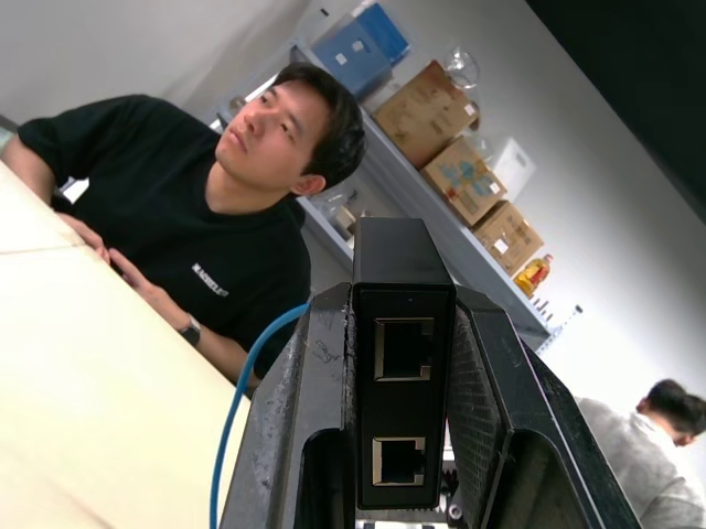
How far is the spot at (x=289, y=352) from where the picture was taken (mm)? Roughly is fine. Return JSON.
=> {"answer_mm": 73}
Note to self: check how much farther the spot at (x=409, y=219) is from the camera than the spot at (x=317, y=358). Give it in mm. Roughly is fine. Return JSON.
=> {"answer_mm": 51}
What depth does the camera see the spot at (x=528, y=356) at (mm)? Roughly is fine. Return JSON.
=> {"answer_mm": 69}
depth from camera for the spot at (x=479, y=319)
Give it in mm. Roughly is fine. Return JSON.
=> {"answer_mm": 76}
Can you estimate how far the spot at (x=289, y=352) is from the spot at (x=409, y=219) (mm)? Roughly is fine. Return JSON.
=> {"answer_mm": 59}
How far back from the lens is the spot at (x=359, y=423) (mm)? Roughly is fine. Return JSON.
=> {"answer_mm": 89}
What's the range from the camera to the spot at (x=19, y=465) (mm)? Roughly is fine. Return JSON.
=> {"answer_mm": 253}
